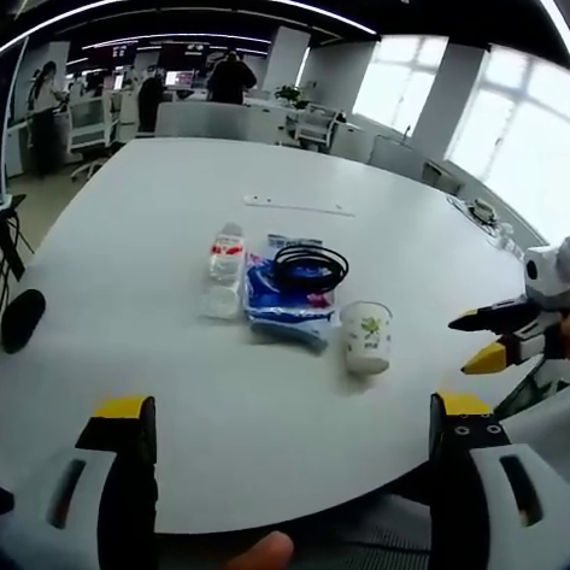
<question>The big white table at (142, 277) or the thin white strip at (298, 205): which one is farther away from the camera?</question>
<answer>the thin white strip</answer>
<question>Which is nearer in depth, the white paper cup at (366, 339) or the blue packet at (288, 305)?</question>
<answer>the white paper cup</answer>
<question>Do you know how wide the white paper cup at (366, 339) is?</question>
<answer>6.3cm</answer>
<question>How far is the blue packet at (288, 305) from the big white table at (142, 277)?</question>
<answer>22.1cm</answer>
